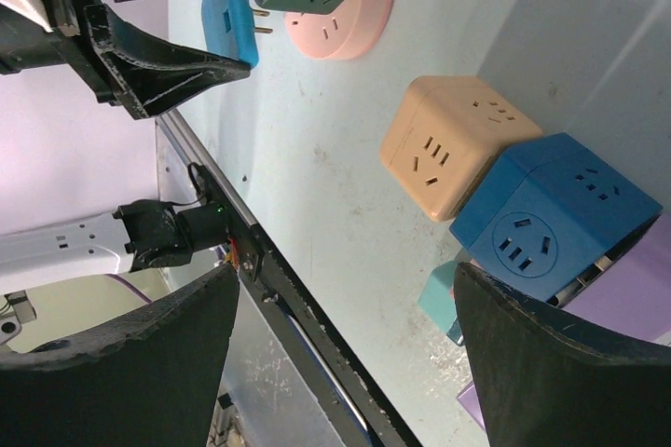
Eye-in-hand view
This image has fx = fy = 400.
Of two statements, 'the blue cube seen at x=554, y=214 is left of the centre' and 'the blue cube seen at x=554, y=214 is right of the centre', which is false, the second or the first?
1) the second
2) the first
2) the first
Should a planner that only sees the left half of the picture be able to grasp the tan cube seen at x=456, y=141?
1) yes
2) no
2) no
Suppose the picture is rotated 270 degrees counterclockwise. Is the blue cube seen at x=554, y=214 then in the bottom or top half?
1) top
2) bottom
2) bottom
